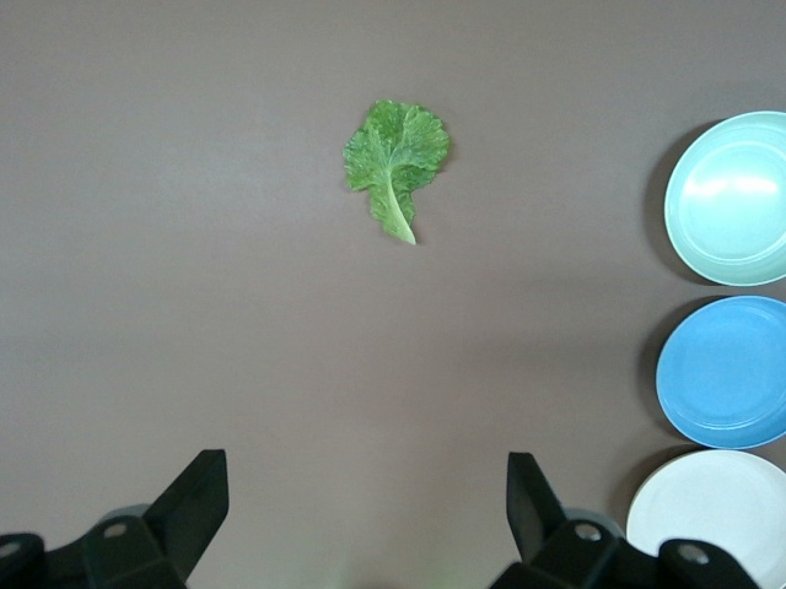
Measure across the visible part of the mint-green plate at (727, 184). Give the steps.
Actual size ≈ 18.8 cm
Edge pixels: (725, 120), (725, 284)
Apparent size = 284 - 120 = 164 px
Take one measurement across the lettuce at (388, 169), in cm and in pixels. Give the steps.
Actual size ≈ 14.0 cm
Edge pixels: (372, 215), (412, 104)
Apparent size = sqrt((412 - 372)^2 + (215 - 104)^2) = 118 px
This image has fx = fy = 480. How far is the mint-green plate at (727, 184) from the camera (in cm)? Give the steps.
Depth = focal length * actual size / apparent size = 480 * 18.8 / 164 = 55.0 cm
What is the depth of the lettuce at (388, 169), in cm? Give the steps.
Depth = focal length * actual size / apparent size = 480 * 14.0 / 118 = 56.9 cm
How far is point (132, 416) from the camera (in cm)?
66.4
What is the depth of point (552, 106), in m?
0.564
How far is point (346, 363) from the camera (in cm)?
63.3
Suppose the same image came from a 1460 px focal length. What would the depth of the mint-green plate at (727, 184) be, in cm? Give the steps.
Depth = focal length * actual size / apparent size = 1460 * 18.8 / 164 = 167.4 cm
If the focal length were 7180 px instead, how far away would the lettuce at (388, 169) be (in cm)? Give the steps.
Depth = focal length * actual size / apparent size = 7180 * 14.0 / 118 = 851.9 cm
